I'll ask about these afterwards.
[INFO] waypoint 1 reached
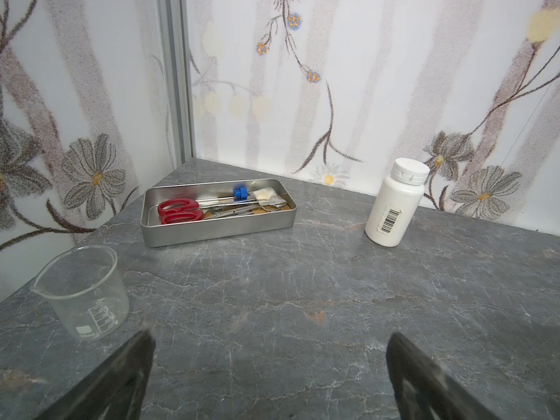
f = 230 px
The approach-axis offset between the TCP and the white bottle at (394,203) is 20.9 cm.
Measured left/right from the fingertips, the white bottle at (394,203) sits 16.5 cm right.
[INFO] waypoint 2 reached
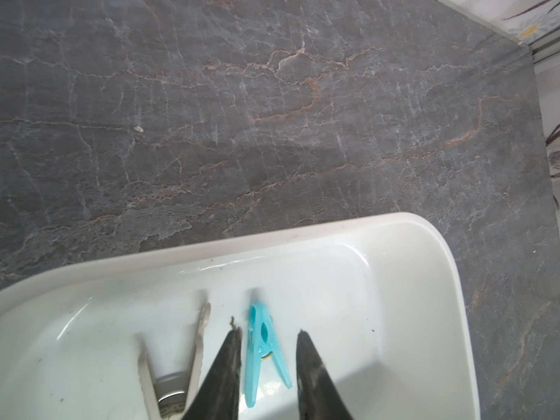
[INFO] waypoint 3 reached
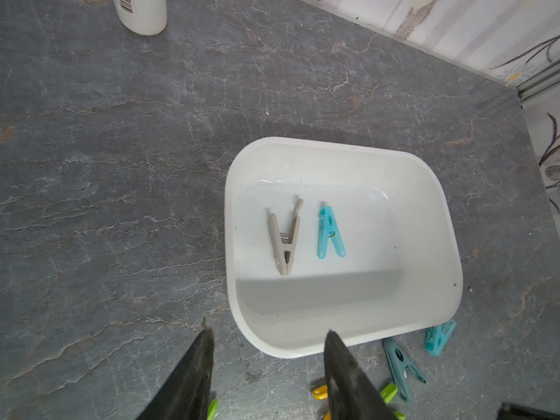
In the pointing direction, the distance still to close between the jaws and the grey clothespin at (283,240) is 14.1 cm.
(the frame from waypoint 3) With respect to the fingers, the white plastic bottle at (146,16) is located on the left.
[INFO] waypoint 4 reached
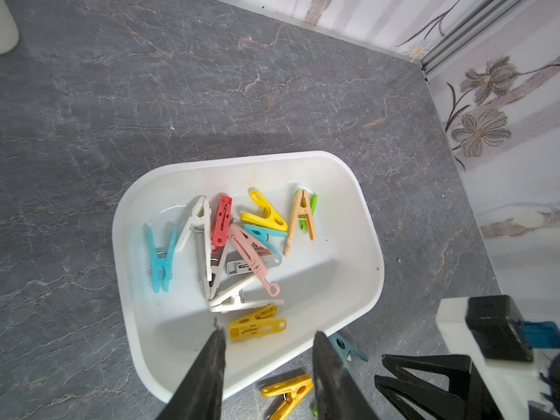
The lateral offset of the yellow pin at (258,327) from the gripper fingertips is 0.8 cm left.
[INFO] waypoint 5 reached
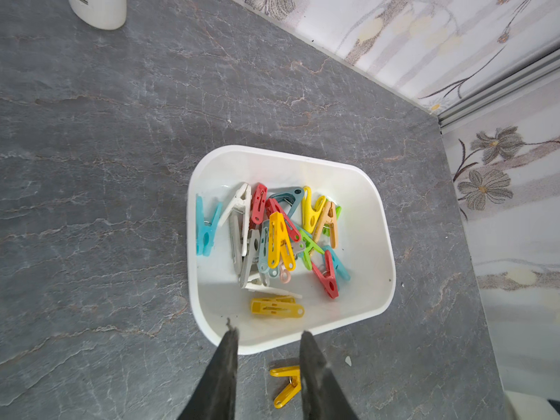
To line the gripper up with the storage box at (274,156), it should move 0.8 cm right and 2.5 cm up.
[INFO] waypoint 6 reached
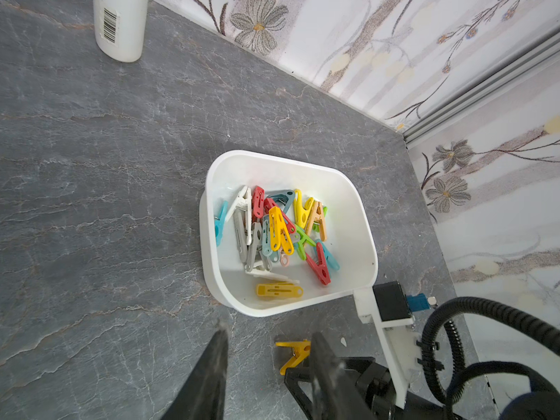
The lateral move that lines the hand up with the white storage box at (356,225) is 13.5 cm right.
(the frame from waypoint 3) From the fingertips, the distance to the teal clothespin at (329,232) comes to 18.7 cm.
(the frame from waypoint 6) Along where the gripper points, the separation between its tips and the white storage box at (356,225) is 24.1 cm.
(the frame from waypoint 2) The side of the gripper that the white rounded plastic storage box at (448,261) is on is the right.
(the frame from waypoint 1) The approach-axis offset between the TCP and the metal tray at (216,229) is 19.0 cm.
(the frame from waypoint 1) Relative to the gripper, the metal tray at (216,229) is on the left.
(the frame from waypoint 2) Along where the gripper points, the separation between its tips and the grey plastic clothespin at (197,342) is 2.7 cm.
